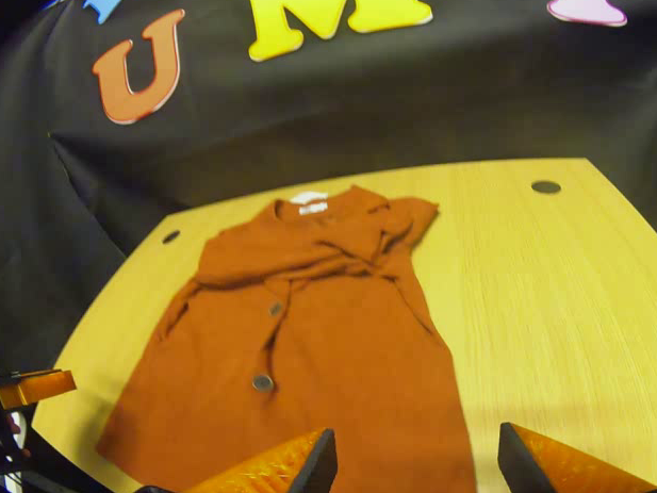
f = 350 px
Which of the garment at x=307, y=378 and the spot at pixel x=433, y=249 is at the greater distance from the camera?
The spot at pixel x=433, y=249
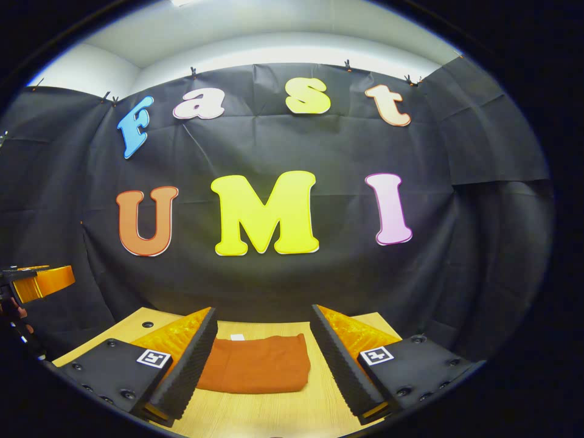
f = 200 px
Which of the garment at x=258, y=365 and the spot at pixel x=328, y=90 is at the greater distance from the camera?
The spot at pixel x=328, y=90
